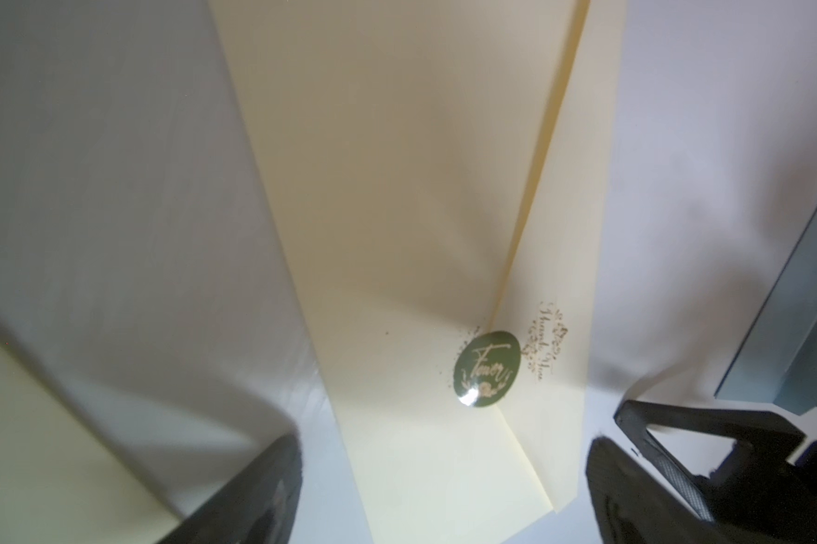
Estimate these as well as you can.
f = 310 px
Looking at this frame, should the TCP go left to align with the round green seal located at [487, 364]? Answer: no
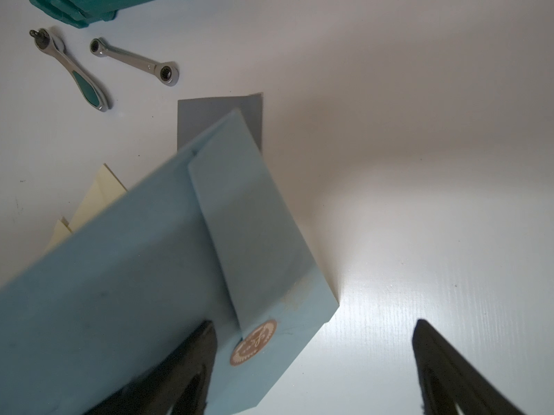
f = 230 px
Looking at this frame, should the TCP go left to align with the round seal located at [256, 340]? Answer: yes
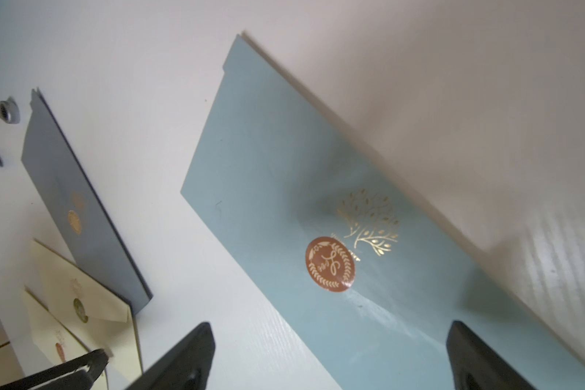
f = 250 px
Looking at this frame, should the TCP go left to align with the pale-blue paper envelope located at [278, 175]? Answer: yes
